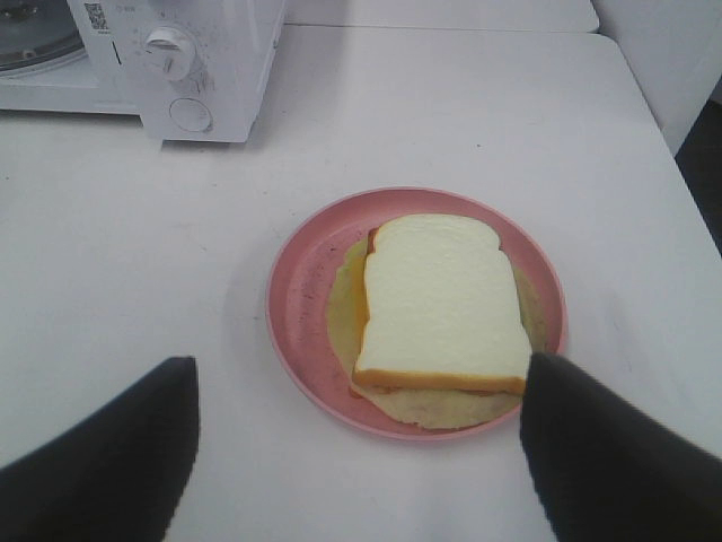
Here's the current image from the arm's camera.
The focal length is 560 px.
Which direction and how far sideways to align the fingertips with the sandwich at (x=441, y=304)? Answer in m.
0.057 m right.
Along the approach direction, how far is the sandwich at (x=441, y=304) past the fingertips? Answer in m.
0.224 m.
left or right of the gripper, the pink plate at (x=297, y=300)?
Left.
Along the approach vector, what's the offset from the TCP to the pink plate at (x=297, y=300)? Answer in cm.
27.6 cm.
